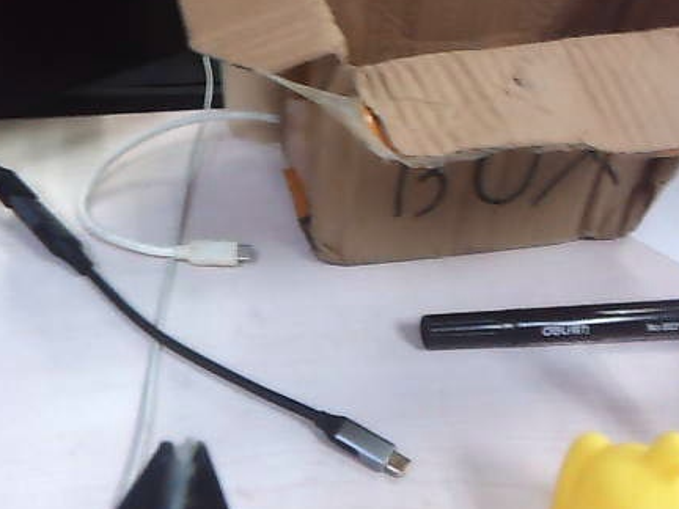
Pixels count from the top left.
| lateral correction for the box at (502, 62) | right by 10.0cm |
| lateral gap to the yellow toy at (627, 500) | right by 11.6cm |
| the black marker at (659, 319) left-right relation to gripper | right |
| end effector to the yellow toy at (627, 500) axial | 7.3cm |
